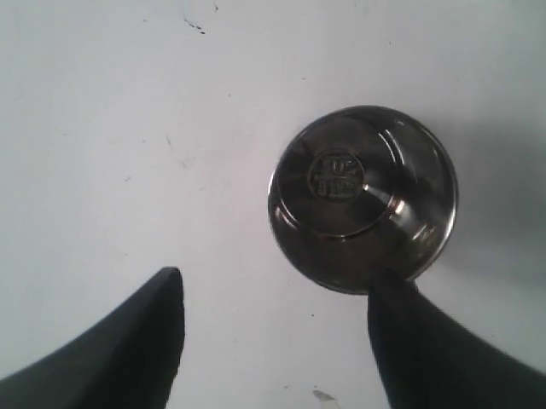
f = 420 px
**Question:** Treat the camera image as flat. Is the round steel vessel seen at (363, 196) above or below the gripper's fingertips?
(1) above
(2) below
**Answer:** 1

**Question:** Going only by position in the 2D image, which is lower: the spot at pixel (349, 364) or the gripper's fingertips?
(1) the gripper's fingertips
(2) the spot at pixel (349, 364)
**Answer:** 2

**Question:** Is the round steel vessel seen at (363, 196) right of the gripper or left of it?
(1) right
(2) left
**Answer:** 1

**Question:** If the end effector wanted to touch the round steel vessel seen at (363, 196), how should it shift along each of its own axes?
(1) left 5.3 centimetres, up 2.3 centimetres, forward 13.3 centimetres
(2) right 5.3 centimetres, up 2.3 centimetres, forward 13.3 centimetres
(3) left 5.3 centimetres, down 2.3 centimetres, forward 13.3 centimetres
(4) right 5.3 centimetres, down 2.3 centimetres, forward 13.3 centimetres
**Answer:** 4

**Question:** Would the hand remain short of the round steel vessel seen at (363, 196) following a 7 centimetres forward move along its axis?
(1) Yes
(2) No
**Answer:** 1

